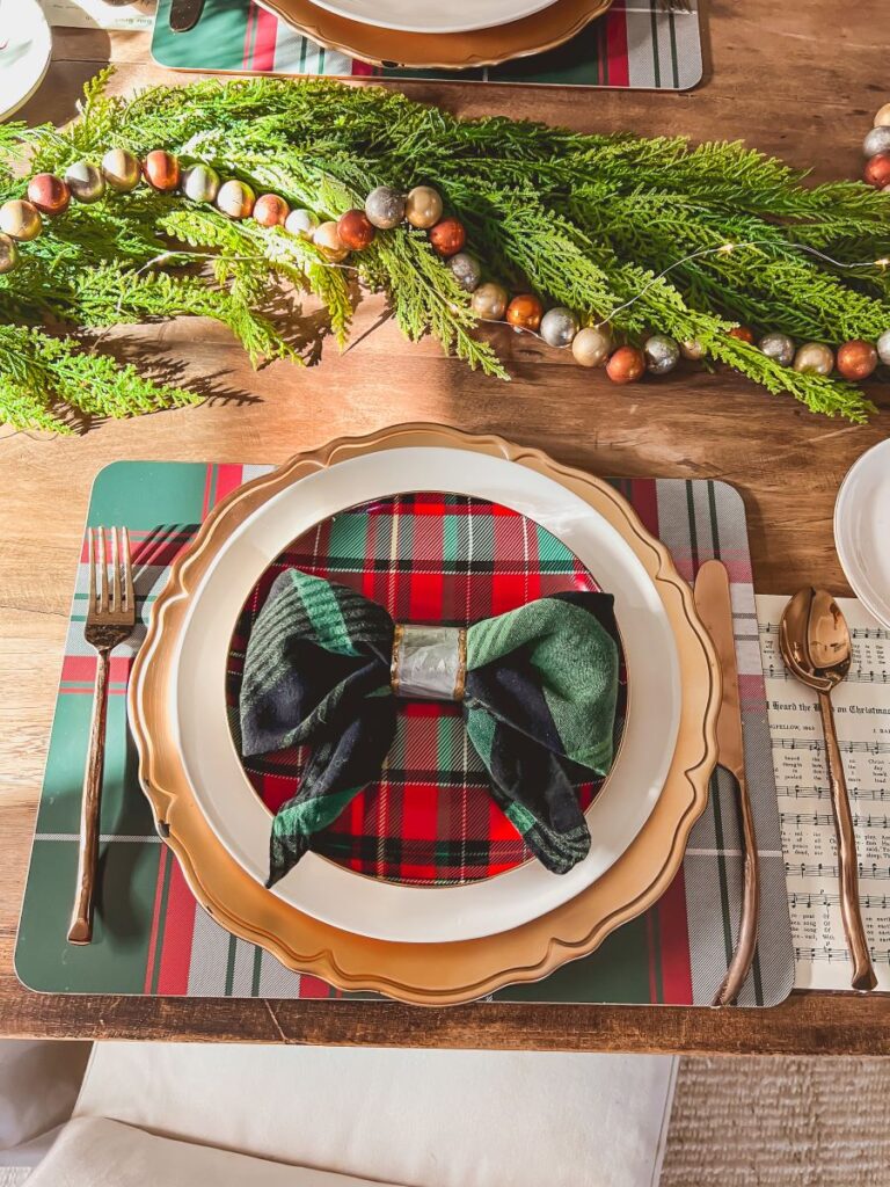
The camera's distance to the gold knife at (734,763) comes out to 63.1 centimeters.
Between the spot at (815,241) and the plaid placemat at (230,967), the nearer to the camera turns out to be the plaid placemat at (230,967).
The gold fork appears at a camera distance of 63.9 centimeters.
